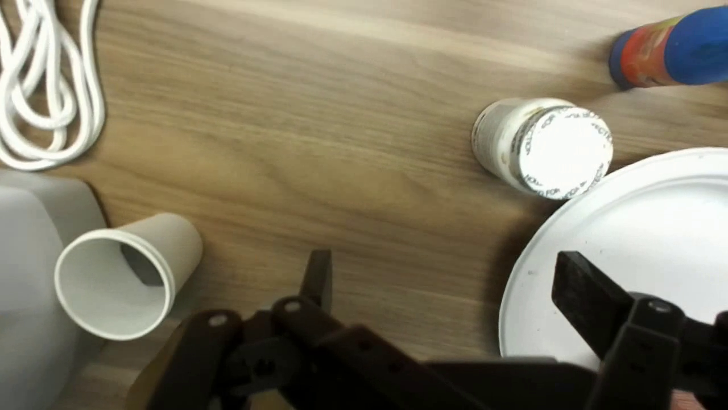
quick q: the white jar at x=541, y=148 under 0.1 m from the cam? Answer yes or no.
No
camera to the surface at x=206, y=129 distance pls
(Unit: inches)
10.4 in
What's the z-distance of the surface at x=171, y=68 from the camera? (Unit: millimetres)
257 mm
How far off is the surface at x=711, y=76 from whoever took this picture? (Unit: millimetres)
182 mm
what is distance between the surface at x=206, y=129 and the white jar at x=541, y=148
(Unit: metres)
0.198 m
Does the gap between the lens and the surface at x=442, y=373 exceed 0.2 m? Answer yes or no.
No
